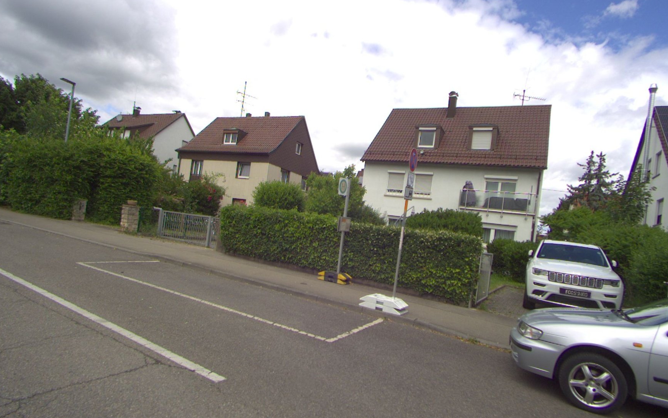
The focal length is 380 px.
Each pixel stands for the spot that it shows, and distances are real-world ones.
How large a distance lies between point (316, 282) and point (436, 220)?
9756mm

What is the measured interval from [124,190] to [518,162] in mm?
20921

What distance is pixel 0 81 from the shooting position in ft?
74.0

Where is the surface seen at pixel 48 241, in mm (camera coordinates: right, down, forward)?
(-8199, 902, 10839)

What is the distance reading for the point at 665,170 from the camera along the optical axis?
2030cm

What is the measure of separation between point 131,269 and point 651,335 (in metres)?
8.75

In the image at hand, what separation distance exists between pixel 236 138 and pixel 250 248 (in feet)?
74.4

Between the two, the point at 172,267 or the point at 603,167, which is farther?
the point at 603,167

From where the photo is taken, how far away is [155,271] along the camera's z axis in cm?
842

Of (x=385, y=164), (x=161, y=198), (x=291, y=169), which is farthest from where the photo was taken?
(x=291, y=169)

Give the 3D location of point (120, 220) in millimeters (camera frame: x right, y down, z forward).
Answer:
(-10328, 533, 18289)

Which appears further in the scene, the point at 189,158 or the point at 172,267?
the point at 189,158

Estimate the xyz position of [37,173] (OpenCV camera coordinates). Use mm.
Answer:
(-13462, -1552, 17238)

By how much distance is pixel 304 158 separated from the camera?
33.8 m

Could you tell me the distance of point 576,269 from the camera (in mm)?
8423

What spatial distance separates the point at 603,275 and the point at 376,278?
4927 millimetres

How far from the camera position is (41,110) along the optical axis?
1977 cm

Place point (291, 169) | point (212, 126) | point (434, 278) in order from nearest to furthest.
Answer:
point (434, 278) → point (291, 169) → point (212, 126)

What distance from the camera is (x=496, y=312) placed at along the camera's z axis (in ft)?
27.0

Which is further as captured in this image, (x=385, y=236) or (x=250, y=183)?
(x=250, y=183)

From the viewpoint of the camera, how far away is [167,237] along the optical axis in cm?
1572

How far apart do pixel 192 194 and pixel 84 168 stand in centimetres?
881

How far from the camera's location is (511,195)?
2204cm
